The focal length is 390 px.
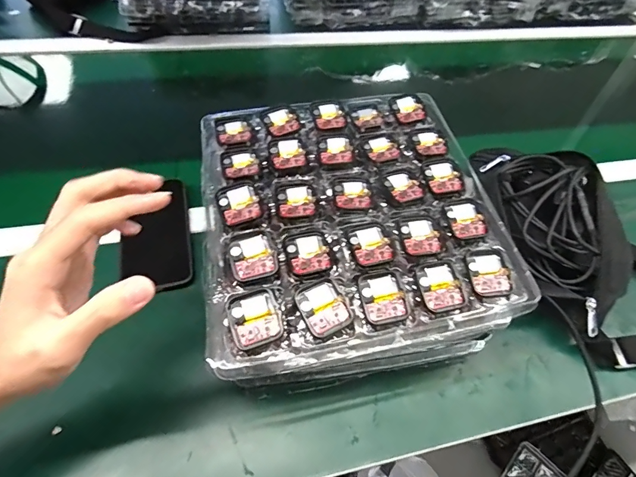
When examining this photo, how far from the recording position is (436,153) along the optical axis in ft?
1.296

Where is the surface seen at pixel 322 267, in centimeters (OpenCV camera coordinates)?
(0.5, 2.4, 32.0)

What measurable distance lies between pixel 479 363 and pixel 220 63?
73.2 centimetres

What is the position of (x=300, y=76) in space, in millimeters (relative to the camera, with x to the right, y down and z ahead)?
(-36, -364, 877)

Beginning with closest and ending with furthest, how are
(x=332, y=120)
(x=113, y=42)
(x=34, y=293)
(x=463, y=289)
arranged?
(x=34, y=293), (x=463, y=289), (x=332, y=120), (x=113, y=42)

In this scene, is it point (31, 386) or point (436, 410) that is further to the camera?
point (436, 410)

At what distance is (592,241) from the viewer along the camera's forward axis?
1.371 feet

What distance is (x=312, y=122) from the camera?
1.432 feet

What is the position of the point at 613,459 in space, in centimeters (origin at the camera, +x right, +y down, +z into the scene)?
(78.7, 58.9, 96.6)

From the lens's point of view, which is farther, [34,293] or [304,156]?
[304,156]

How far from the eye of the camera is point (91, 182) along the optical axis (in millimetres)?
276

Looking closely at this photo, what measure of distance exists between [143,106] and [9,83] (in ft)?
0.774

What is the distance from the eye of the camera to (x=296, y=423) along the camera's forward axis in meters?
0.387

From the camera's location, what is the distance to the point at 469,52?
905 millimetres

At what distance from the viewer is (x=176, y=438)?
38.7 cm

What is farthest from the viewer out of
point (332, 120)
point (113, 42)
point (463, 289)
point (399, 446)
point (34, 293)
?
point (113, 42)

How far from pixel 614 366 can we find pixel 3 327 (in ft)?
1.856

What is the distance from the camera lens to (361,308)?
1.001 feet

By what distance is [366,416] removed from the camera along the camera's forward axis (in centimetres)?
39.0

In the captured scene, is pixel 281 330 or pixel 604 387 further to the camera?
pixel 604 387

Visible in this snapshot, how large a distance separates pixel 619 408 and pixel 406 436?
110.3cm

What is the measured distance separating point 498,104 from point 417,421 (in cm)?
115.9

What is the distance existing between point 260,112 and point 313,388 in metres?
0.301
